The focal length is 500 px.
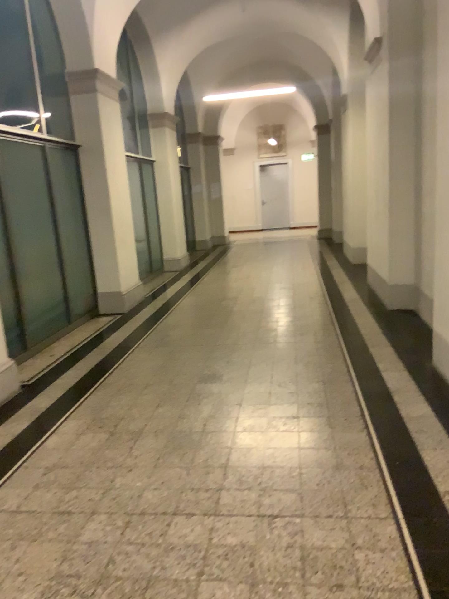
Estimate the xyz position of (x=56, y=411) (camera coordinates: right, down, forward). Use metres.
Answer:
(-1.21, 0.86, 3.57)

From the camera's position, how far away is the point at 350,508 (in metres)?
2.29

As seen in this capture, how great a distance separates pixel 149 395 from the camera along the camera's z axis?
148 inches

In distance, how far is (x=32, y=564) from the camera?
2.08m

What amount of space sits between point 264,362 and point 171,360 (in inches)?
34.2

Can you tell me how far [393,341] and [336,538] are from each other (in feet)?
8.90

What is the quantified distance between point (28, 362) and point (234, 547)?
2.98 metres

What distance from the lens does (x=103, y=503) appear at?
2.46 metres

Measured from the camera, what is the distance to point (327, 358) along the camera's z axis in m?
4.28

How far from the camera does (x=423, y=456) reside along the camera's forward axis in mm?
2629

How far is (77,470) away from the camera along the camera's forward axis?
9.12 feet

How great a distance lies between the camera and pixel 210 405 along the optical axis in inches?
138

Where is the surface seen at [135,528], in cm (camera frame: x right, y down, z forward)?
(-40, 107, 225)

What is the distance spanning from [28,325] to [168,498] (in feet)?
9.53

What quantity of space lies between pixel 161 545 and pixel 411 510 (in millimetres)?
1124

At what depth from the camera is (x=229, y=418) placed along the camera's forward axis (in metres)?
3.27

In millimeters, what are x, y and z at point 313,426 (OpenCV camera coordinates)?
(563, 832, 3102)

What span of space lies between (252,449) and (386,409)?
38.7 inches
